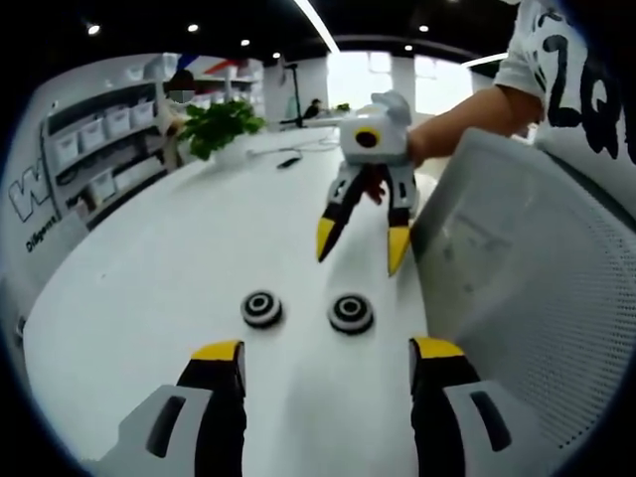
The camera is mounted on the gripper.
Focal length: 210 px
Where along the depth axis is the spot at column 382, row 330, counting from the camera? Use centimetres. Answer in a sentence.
Seen from the camera, the spot at column 382, row 330 lies at a depth of 18.8cm.
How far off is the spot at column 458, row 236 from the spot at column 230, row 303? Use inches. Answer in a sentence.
As the crow flies, the spot at column 230, row 303 to the spot at column 458, row 236 is 11.7in.
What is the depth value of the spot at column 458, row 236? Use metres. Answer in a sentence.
The z-distance from the camera to the spot at column 458, row 236 is 0.234m.
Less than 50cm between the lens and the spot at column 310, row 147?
no
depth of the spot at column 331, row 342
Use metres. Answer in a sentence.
Along the camera's viewing axis, the spot at column 331, row 342 is 0.182m out.
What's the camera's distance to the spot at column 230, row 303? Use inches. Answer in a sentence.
Along the camera's viewing axis, the spot at column 230, row 303 is 8.8in out.
